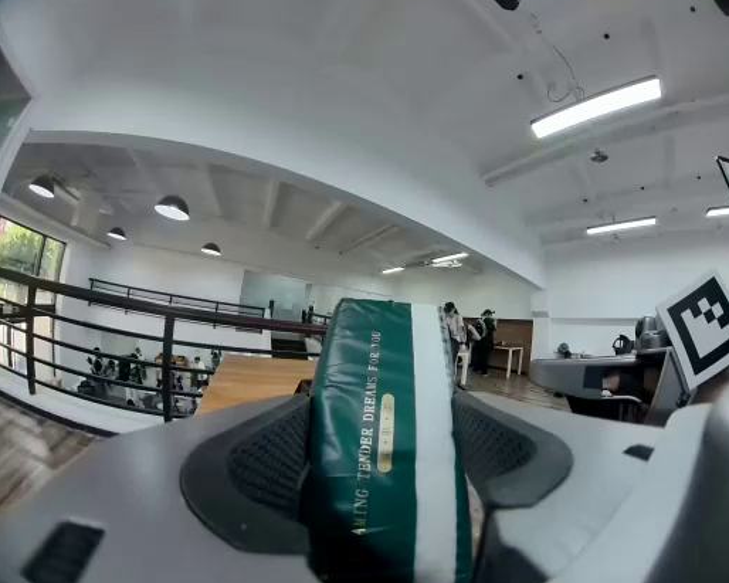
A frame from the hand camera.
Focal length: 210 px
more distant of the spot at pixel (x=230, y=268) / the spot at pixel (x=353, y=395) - The spot at pixel (x=230, y=268).
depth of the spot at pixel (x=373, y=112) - 6.6 feet.
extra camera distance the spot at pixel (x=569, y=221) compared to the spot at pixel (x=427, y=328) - 9.8 feet.
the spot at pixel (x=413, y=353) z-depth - 0.3 feet.
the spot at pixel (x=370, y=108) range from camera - 6.5 feet.
